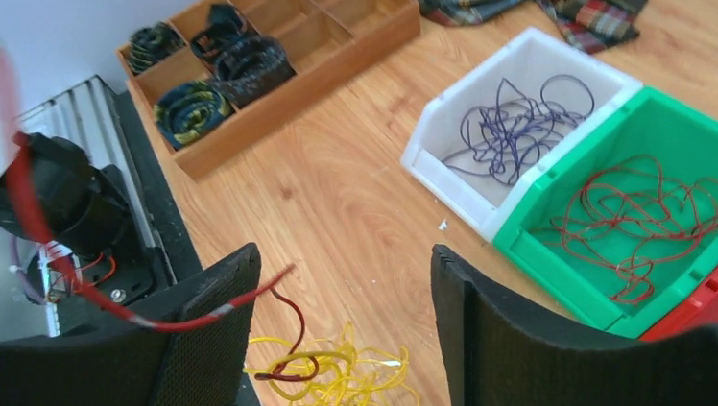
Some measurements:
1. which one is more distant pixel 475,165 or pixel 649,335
Pixel 475,165.
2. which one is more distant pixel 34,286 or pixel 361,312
Pixel 34,286.
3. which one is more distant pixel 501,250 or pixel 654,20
Pixel 654,20.
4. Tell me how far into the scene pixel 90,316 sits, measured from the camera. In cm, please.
42.4 cm.
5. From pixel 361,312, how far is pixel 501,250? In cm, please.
13.5 cm.
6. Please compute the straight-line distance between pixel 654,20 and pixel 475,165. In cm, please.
29.3 cm.
